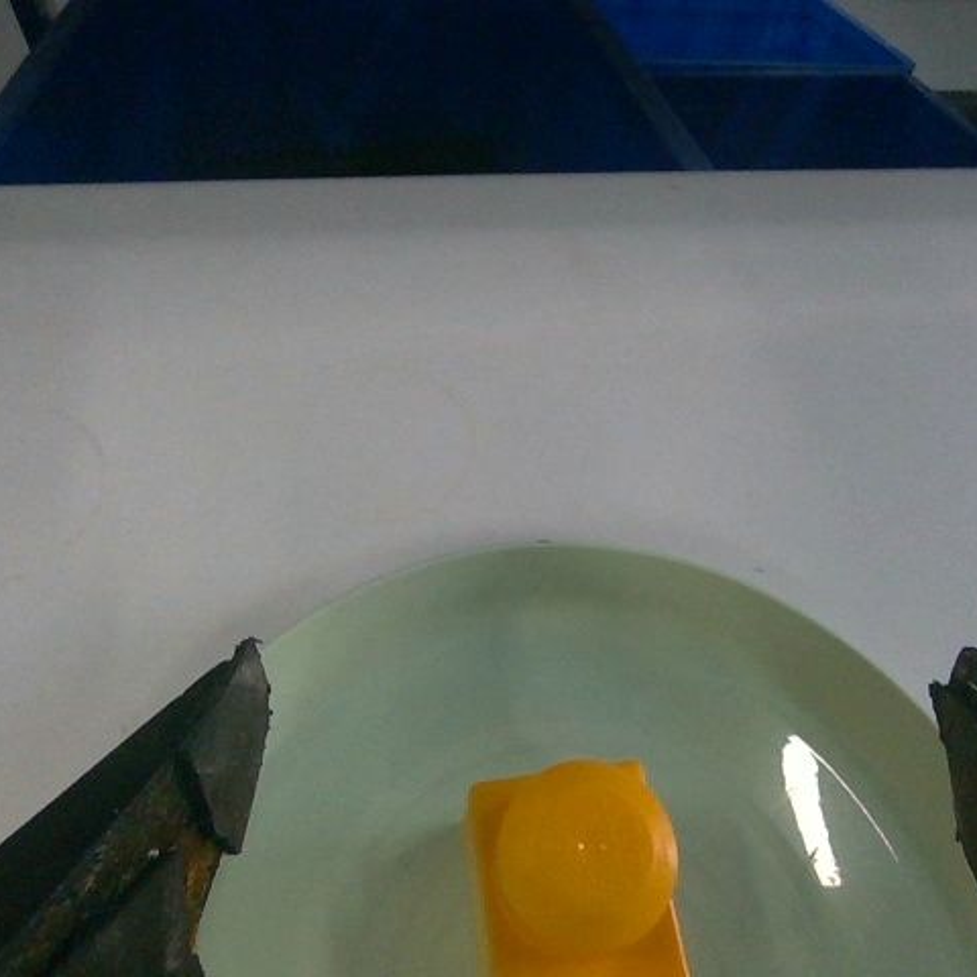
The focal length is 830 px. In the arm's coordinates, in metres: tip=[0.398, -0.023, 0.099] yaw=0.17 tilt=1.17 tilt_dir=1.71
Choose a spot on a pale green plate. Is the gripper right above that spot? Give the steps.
Pale green plate: pixel (497, 662)
Spot straight below the gripper: (577, 771)
Offset right in the picture ~ -0.011 m
Offset up in the picture ~ 0.043 m
Picture right, in the arm's axes = (cos(yaw), sin(yaw)) = (cos(0.17), sin(0.17)) = (0.986, 0.169)
Picture up, in the arm's axes = (-sin(yaw), cos(yaw)) = (-0.169, 0.986)
Move = offset right * picture right + offset up * picture up = -0.011 * (0.986, 0.169) + 0.043 * (-0.169, 0.986) = (-0.018, 0.041) m
Target = tip + move = (0.398, -0.023) + (-0.018, 0.041) = (0.380, 0.018) m
Length of the move = sqrt((-0.018)**2 + 0.041**2) = 0.045 m
Lined up (within 0.02 m)? 0.045 >= 0.02, so no
